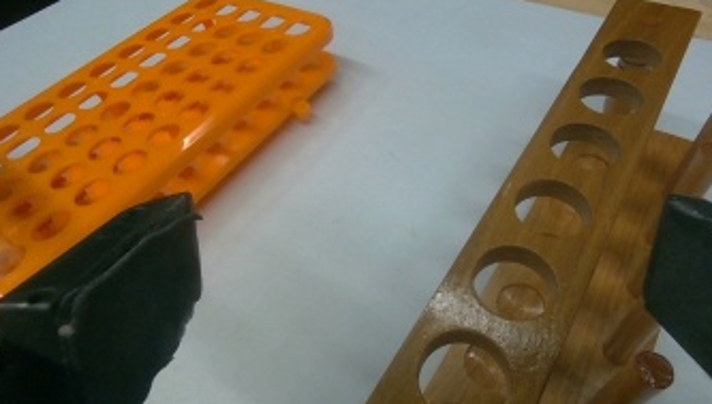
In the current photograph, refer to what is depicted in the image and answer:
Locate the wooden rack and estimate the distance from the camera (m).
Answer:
(565, 195), 0.148 m

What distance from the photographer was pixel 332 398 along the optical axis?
0.653ft

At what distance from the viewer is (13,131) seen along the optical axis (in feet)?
0.904

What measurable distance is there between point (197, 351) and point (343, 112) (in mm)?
173

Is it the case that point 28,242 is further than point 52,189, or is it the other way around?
point 52,189

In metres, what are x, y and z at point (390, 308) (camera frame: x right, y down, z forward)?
(0.016, 0.050, 0.220)

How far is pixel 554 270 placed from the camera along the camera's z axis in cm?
12.8

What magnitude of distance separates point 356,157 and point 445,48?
0.416 feet

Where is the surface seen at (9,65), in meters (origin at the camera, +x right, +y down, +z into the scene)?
(-0.307, -0.122, 0.416)

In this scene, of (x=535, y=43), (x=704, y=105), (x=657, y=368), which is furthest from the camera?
(x=535, y=43)

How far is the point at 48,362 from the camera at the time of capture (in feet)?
0.187

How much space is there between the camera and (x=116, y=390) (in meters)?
0.065

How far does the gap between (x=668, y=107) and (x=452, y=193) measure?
0.150 meters

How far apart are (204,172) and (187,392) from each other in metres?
0.114

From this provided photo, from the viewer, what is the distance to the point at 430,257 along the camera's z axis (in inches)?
9.23

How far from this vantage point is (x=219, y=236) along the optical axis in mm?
262

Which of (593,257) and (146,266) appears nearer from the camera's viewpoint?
(146,266)

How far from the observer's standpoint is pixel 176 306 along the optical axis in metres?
0.078
